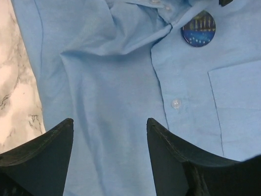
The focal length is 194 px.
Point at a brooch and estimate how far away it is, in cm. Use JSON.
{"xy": [198, 29], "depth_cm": 23.2}
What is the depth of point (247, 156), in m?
0.236
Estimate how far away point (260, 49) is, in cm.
23.5
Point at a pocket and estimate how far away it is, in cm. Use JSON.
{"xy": [245, 106], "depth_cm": 22.8}
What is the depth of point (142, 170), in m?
0.227
